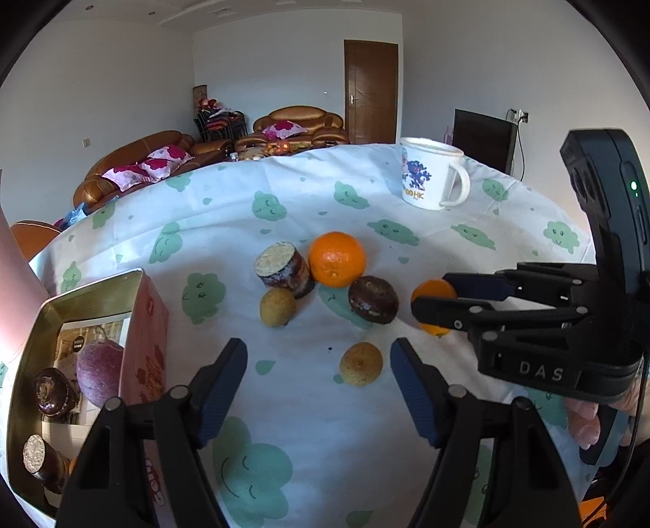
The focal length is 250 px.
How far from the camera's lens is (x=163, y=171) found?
6.399 feet

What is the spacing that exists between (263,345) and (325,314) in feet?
0.174

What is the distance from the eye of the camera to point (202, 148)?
274.2 cm

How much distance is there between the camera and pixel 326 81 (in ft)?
10.000

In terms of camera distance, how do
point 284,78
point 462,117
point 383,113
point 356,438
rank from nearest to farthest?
point 356,438
point 462,117
point 284,78
point 383,113

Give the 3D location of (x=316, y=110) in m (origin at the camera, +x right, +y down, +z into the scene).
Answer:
(-0.029, -2.479, 3.079)

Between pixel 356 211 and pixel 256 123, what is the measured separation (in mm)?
3836

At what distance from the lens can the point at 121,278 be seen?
0.161 meters

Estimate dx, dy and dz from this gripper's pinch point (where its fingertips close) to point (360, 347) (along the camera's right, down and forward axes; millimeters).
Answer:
(25, 6, 13)

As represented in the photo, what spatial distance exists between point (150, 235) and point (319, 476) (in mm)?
321

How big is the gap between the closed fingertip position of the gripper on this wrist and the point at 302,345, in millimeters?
41

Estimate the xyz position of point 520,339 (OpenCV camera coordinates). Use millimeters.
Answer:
(82, 25, 74)

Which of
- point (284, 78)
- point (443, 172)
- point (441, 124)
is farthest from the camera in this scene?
point (284, 78)

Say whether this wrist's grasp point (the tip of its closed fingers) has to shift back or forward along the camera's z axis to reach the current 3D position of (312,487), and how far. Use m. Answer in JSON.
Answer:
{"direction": "back", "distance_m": 0.036}

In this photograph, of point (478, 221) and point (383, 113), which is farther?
point (383, 113)

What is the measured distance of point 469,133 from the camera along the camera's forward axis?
1294 millimetres

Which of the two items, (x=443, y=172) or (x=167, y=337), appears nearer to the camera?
(x=167, y=337)

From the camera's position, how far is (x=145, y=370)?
120 mm

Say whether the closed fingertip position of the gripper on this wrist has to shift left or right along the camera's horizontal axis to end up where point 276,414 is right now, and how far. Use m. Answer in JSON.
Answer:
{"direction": "left", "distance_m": 0.024}

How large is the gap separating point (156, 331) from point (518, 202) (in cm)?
50.3

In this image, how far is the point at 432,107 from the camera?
2270 millimetres

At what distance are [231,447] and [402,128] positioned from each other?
14.521 feet

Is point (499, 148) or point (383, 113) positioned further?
point (383, 113)

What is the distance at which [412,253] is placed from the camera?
246 mm

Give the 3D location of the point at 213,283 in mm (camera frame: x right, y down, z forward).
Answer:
(-98, 5, 218)

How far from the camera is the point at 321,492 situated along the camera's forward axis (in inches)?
3.65

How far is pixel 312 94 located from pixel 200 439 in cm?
433.0
